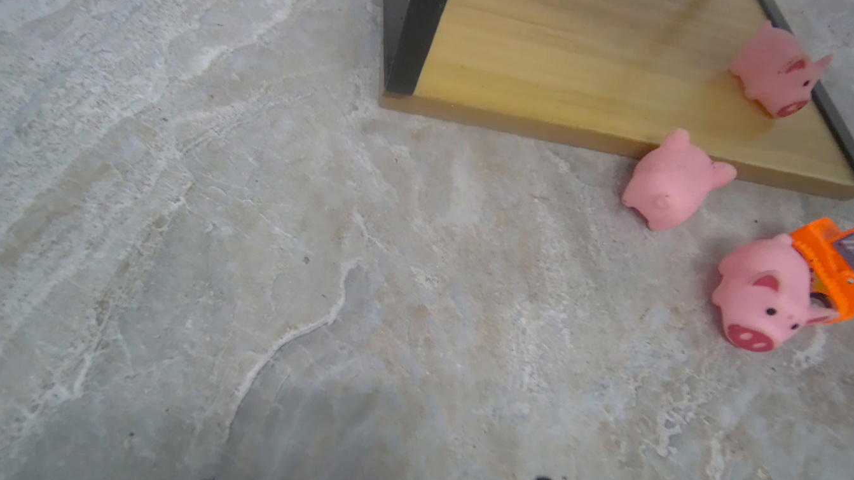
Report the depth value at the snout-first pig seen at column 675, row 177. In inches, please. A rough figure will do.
Its depth is about 8 in.
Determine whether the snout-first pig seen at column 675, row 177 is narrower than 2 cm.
No
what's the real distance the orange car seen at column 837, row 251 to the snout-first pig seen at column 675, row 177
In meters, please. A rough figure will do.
Roughly 0.08 m.
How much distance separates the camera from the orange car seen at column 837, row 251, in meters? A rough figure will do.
0.20 m, roughly.
